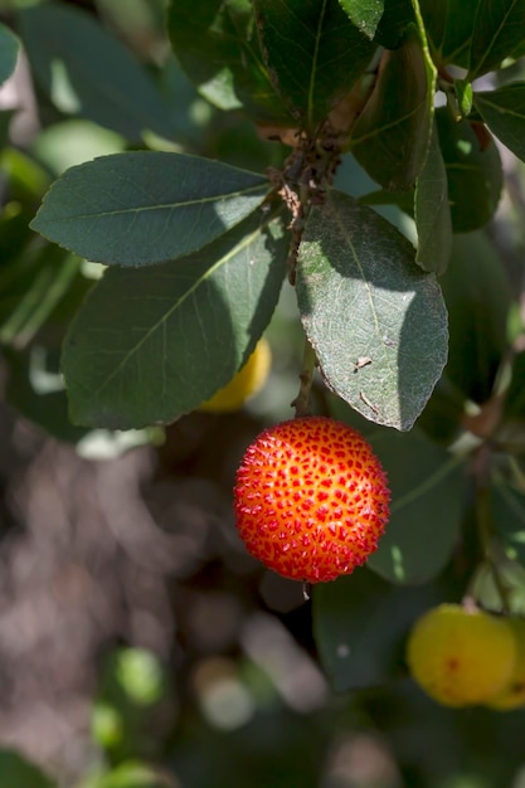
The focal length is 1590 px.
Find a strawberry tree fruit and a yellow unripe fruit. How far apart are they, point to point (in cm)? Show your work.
Strawberry tree fruit: pixel (311, 499), depth ≈ 20.7 cm
Yellow unripe fruit: pixel (461, 655), depth ≈ 25.6 cm
Offset in the image plane ≈ 3.8 cm
Depth offset = 25.6 - 20.7 = 4.9 cm
Distance = sqrt(offset in the image plane^2 + depth offset^2) = sqrt(3.8^2 + 4.9^2) = 6.2 cm
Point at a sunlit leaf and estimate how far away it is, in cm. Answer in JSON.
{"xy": [370, 312], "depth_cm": 20.2}
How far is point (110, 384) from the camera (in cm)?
23.2
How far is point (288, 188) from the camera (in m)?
0.223
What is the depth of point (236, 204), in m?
0.223
